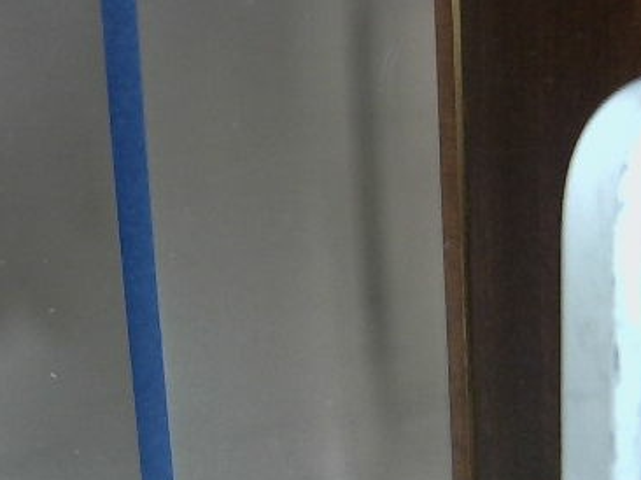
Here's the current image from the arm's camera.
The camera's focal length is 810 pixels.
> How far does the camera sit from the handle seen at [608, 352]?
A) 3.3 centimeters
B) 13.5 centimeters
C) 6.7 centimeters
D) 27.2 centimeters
B) 13.5 centimeters
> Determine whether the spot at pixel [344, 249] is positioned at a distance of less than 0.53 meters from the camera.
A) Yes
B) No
A) Yes
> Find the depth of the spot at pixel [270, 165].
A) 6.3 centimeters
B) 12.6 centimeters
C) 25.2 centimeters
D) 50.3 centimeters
C) 25.2 centimeters
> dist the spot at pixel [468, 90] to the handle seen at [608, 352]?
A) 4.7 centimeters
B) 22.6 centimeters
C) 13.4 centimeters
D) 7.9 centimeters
C) 13.4 centimeters
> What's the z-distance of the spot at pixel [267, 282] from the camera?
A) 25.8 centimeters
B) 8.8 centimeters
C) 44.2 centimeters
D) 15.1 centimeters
A) 25.8 centimeters
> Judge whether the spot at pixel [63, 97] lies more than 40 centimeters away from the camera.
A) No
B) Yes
A) No
